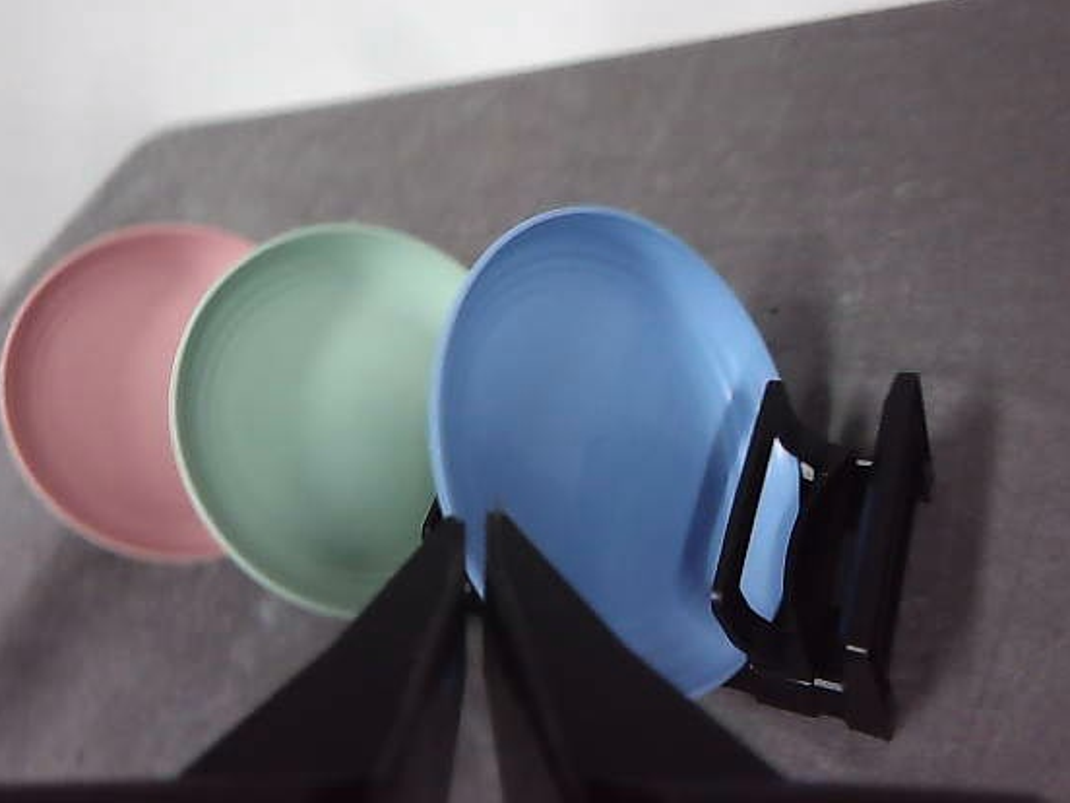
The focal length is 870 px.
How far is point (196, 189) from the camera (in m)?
0.905
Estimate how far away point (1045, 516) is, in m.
0.361
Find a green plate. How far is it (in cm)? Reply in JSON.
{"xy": [307, 352], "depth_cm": 45.1}
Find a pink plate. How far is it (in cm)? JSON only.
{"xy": [95, 332], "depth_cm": 51.7}
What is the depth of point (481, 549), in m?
0.274
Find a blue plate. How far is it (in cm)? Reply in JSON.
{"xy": [603, 371], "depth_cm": 34.2}
